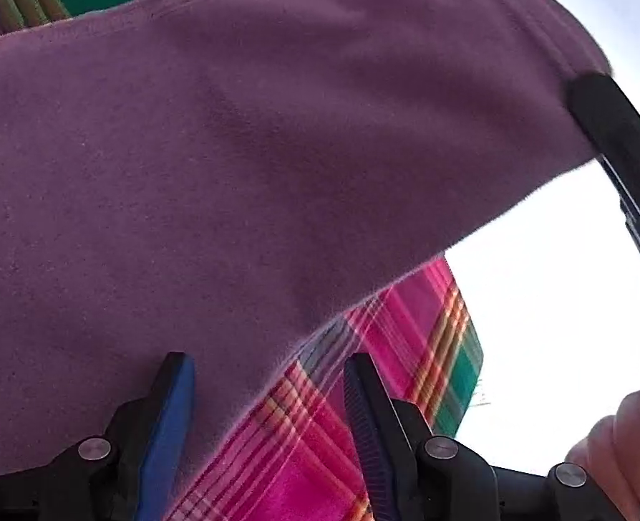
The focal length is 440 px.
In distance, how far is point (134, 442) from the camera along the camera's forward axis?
0.076 m

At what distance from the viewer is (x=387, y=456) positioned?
8.1 cm

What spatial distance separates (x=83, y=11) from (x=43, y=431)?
0.136 metres

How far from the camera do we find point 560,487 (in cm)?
6.7

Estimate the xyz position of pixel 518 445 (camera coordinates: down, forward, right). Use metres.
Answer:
(0.672, 1.408, 0.741)

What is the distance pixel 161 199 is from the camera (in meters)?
0.117

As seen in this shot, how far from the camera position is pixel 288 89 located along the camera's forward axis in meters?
0.132

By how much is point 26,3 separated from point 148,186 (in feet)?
0.264

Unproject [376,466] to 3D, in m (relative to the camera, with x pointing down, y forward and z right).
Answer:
(0.042, 0.084, 0.013)

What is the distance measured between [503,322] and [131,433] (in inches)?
52.75

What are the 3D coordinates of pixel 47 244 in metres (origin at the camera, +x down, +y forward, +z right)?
(-0.004, 0.096, -0.068)

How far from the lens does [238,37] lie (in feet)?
0.418

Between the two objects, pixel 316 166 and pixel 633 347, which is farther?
pixel 633 347

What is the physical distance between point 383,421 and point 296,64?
10.8 cm

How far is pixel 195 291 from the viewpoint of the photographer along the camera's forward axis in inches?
4.72

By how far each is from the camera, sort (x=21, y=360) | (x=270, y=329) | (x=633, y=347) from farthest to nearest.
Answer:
(x=633, y=347) → (x=270, y=329) → (x=21, y=360)

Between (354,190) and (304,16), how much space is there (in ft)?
0.199

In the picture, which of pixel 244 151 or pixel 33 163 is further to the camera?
pixel 244 151

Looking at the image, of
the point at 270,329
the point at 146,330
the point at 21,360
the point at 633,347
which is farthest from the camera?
the point at 633,347

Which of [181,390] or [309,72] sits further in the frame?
[309,72]

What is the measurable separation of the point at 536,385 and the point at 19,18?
4.938 feet

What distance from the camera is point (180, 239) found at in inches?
4.69

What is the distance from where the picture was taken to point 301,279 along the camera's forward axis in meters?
0.136
